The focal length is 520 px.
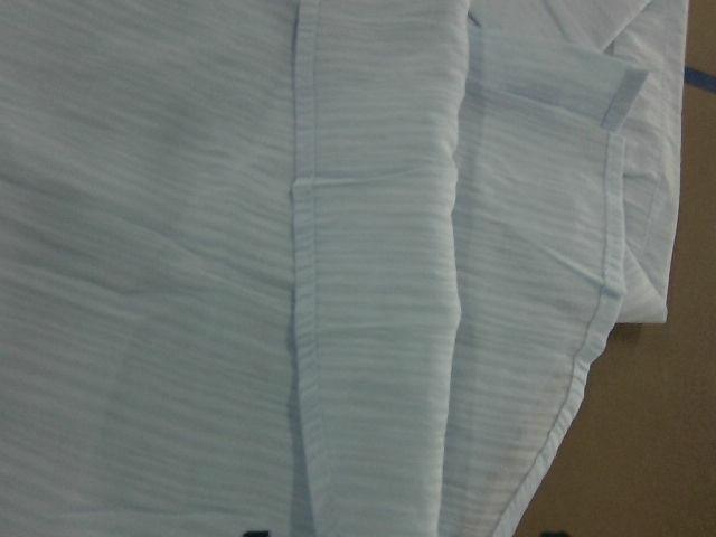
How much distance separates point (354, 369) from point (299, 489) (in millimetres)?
44

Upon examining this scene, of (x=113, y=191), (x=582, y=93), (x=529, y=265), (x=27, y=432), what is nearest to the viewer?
(x=27, y=432)

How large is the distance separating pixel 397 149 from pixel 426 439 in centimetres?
11.3

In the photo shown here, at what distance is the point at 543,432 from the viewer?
19.9cm

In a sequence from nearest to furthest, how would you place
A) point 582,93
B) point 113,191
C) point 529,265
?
1. point 113,191
2. point 529,265
3. point 582,93

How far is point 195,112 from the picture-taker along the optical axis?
196mm

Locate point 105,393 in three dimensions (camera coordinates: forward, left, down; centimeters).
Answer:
(16.9, 8.3, 4.1)

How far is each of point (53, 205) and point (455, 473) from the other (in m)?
0.171

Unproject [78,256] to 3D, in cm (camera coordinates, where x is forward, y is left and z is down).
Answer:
(17.6, 9.6, -0.3)

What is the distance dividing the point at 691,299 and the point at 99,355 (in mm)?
242

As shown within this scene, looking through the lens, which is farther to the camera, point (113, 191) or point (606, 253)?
point (606, 253)

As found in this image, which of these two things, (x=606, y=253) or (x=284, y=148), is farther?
(x=606, y=253)

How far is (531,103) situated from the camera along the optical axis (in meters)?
0.227

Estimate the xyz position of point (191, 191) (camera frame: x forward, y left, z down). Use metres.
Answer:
(0.190, 0.061, -0.027)

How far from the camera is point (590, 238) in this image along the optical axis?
0.221 m

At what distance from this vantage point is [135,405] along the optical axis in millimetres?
170

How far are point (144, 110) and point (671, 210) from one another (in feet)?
0.749

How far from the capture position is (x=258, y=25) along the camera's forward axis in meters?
0.210

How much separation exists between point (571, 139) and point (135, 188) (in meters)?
0.182

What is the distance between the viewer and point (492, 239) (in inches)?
8.36

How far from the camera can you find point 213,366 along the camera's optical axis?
17.8cm

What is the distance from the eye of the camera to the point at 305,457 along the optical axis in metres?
0.178
